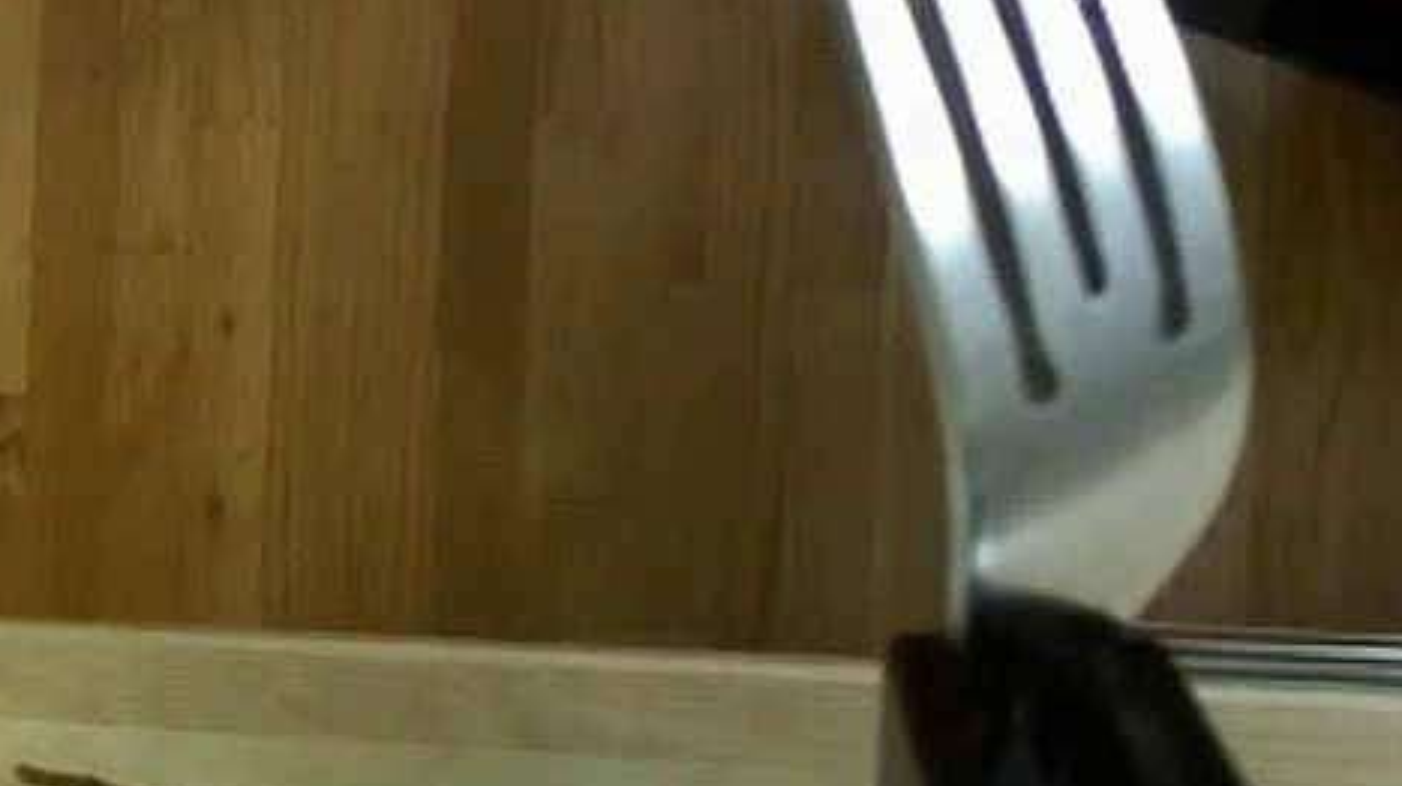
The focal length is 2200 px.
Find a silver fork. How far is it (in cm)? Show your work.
Location: (1121, 445)
Endpoints: (889, 181), (1203, 115)
Apparent size = √((1203 - 889)² + (181 - 115)²) = 321 px
True size ≈ 2.2 cm
Depth = focal length × true size / apparent size = 2200 × 2.2 / 321 = 15.1 cm
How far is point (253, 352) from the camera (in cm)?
145.9
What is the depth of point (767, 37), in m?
1.39
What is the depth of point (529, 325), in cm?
142.2
